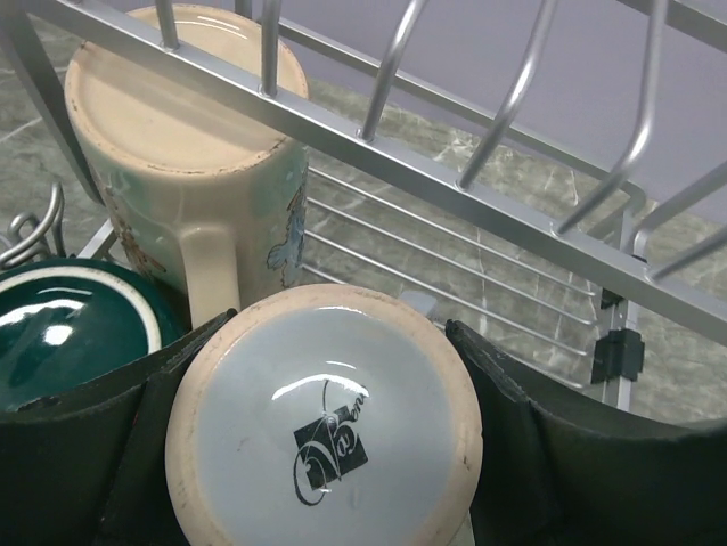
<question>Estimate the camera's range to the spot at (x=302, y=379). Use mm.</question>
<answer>91 mm</answer>
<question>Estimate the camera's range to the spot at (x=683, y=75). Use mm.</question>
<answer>335 mm</answer>
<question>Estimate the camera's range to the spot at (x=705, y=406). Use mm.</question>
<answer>348 mm</answer>
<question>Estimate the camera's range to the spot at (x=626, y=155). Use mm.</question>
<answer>99 mm</answer>
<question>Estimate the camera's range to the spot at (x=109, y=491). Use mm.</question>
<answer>74 mm</answer>
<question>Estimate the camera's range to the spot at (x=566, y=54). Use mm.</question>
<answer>343 mm</answer>
